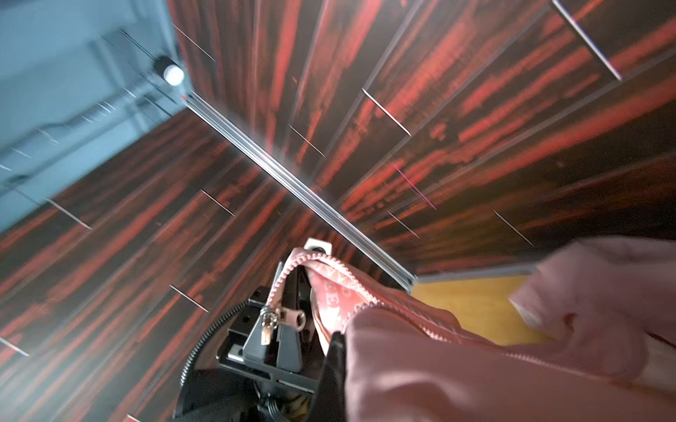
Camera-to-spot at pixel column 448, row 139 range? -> 0.406 m
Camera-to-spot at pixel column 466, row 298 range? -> 0.596 m
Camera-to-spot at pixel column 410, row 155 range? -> 0.470 m
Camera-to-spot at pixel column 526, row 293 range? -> 0.452 m
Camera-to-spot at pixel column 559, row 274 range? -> 0.414 m
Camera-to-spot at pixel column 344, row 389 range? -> 0.066 m
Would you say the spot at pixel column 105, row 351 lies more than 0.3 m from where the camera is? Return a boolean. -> true
